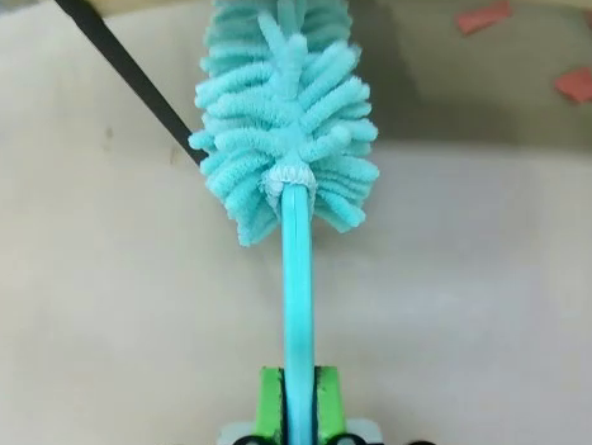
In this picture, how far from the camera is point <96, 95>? Approximately 34.3 centimeters.
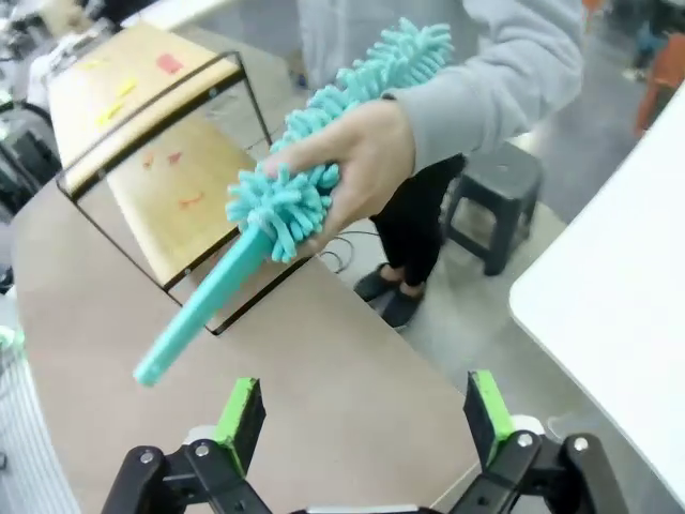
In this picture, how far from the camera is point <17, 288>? Approximately 84.1 centimeters.
